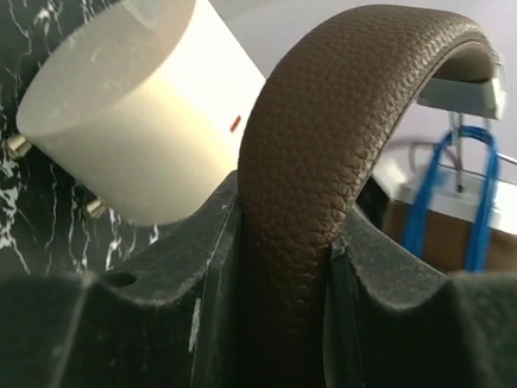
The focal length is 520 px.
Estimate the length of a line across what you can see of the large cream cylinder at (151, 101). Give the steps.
Physical span: about 22.2 cm
Edge pixels: (78, 180), (223, 25)
Span in the image = sqrt((223 - 78)^2 + (180 - 25)^2) = 212 px
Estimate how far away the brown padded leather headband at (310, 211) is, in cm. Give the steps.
Physical span: about 8.2 cm
Edge pixels: (240, 349), (415, 8)
Span in the image = sqrt((415 - 240)^2 + (349 - 8)^2) = 383 px
Distance from the camera = focal length * physical span / span in the image = 520 * 8.2 / 383 = 11.1 cm
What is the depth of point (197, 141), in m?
0.510
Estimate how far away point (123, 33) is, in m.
0.558
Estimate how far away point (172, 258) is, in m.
0.084
